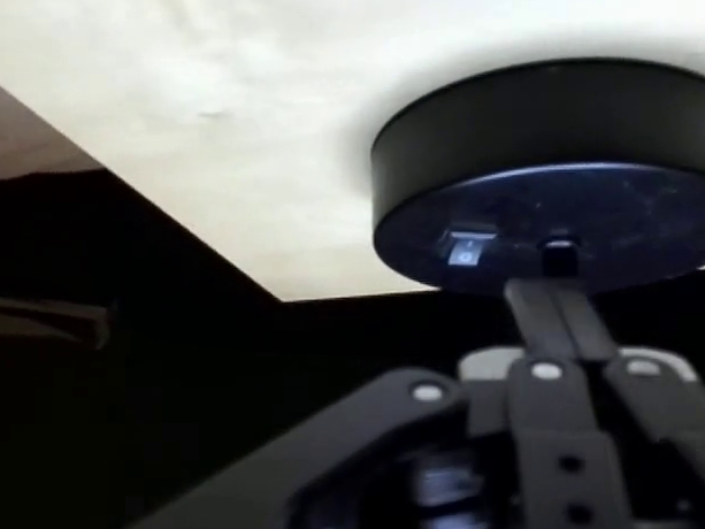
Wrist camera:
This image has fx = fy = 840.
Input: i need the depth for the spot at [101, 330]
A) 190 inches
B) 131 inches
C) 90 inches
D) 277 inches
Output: C) 90 inches
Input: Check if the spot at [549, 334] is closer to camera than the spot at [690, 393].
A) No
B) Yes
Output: A) No
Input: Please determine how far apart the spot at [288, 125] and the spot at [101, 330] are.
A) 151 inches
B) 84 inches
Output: B) 84 inches
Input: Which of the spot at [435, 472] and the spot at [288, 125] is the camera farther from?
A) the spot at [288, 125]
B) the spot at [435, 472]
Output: A) the spot at [288, 125]
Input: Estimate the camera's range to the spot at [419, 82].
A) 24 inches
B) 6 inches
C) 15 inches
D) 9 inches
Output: D) 9 inches
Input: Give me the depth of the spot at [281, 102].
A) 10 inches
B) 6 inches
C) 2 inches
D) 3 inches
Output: A) 10 inches
